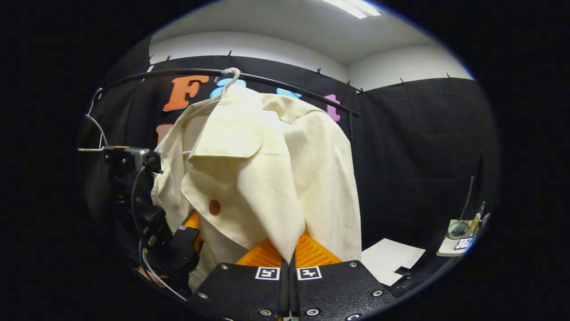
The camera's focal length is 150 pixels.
**Which is nearest the camera out of pixel (x=391, y=119) and pixel (x=226, y=66)? Tell me briefly.**
Pixel (x=226, y=66) is closer to the camera.

**Let me check the distance from pixel (x=181, y=112) to pixel (x=391, y=119). Use centimeters. Tell me briefly.**
It's about 169.5 centimeters.

**How far does the camera sit from pixel (x=402, y=154) in centimeters? Tell me briefly.**
Its depth is about 91.6 centimeters.

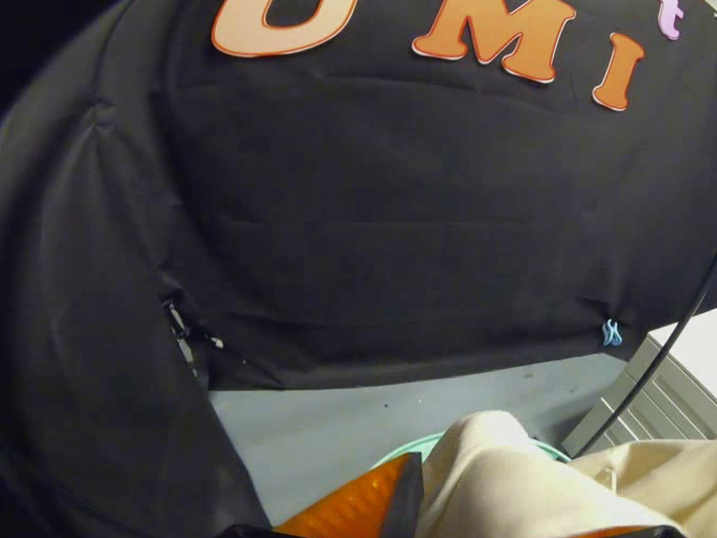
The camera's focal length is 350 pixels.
**Which is nearest the camera out of pixel (x=401, y=176) and pixel (x=537, y=349)? Tell me briefly.**
Pixel (x=401, y=176) is closer to the camera.

**Let me check the distance from pixel (x=537, y=349) to pixel (x=552, y=295). Use centimeters. Tell me briefly.**
It's about 26.8 centimeters.

**How far does the camera sit from pixel (x=292, y=499) in centimeters? Tell me briefly.**
Its depth is about 68.3 centimeters.

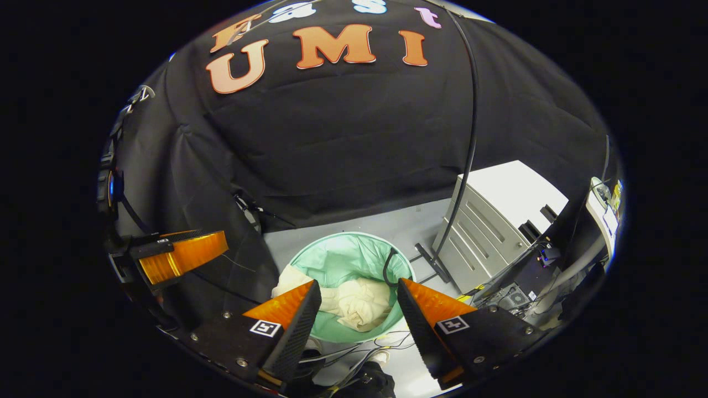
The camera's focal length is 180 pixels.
**Which is nearest the camera out of pixel (x=246, y=180) and pixel (x=484, y=229)? Tell me briefly.**
Pixel (x=484, y=229) is closer to the camera.

**Let me check the distance from pixel (x=319, y=75) to pixel (x=296, y=315). Use centimeters. Tell me briefly.**
It's about 84.5 centimeters.

**How far does the camera sit from pixel (x=245, y=182) in centimeters? Tell me briefly.**
Its depth is about 83.7 centimeters.

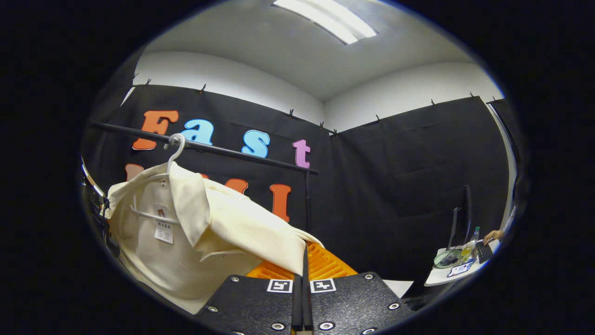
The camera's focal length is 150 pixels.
**Which is nearest the camera out of pixel (x=254, y=132) and pixel (x=333, y=244)? Tell me briefly.**
Pixel (x=254, y=132) is closer to the camera.

**Let me check the distance from pixel (x=333, y=244) to pixel (x=289, y=182). Use centimeters. Tell me briefly.**
It's about 80.7 centimeters.

**How far does the camera sit from pixel (x=328, y=199) in centimeters? Tell me briefly.**
Its depth is about 136.9 centimeters.

